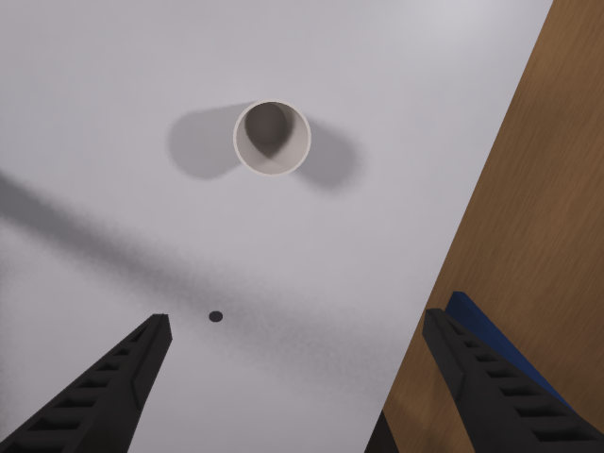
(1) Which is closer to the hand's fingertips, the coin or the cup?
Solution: The cup.
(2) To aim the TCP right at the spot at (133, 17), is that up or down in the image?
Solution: Up.
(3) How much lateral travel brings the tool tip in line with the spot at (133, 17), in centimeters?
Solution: 16.6 centimeters left.
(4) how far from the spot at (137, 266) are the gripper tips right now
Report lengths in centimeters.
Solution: 42.2 centimeters.
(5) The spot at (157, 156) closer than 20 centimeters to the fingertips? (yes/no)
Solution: No.
